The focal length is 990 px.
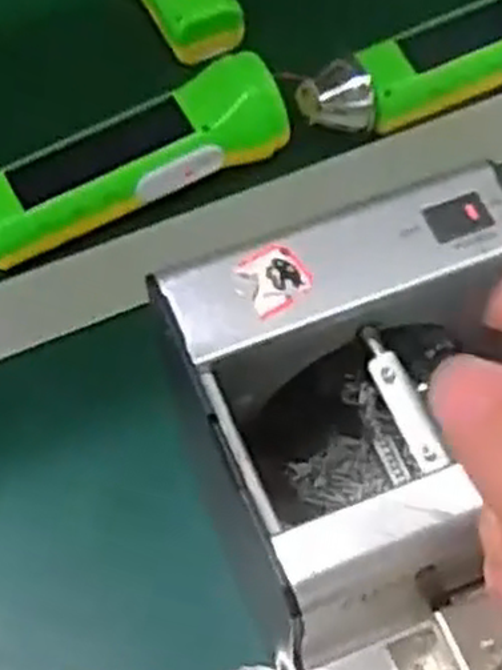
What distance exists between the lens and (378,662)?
12.57 inches

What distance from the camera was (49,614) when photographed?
412 mm

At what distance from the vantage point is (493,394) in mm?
188

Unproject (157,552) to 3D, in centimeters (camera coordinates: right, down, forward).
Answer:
(-4.0, 9.3, 41.6)

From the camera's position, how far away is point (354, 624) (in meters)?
0.322

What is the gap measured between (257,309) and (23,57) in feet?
1.604

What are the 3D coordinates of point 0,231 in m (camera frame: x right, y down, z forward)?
(-0.119, -0.047, 0.495)

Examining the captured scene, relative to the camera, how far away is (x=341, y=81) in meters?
0.530

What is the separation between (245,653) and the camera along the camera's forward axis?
1.320ft

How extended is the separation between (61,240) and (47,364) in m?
0.078

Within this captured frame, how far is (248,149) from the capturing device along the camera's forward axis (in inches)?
20.69

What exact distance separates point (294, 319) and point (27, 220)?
22.6cm

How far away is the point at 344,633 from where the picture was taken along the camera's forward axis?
0.321m

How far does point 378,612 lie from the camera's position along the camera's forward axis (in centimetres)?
32.2

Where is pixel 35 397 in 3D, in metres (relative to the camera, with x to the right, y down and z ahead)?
(-0.096, 0.029, 0.451)
